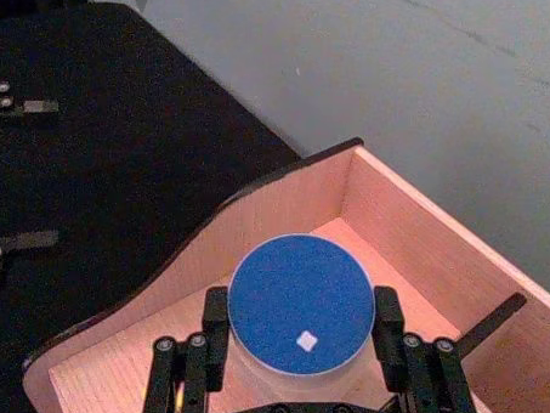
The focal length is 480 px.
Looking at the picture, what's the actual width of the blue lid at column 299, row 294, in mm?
About 46 mm.
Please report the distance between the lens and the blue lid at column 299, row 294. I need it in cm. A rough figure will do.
15 cm from the camera.
